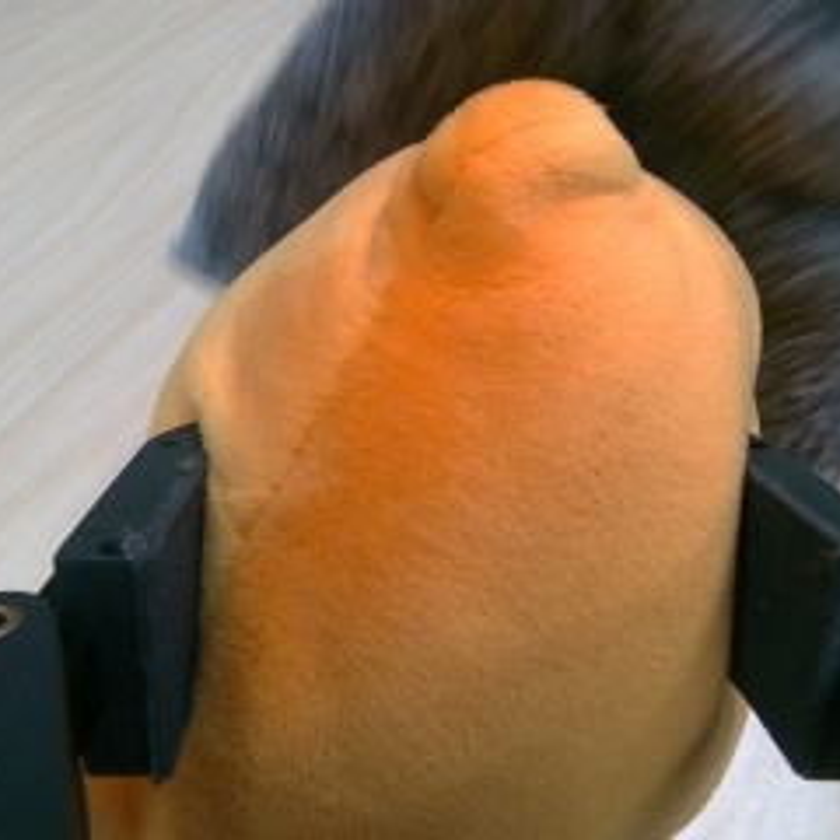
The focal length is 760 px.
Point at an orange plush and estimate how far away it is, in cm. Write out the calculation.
Position in the image: (463, 376)
Endpoints: (210, 454), (741, 474)
Span in pixels = sqrt((741 - 210)^2 + (474 - 454)^2) = 531 px
Actual span: about 5.7 cm
Depth = focal length * actual span / span in pixels = 760 * 5.7 / 531 = 8.2 cm
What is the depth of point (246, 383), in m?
0.085
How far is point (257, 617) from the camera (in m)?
0.079
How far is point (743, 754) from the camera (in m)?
0.175
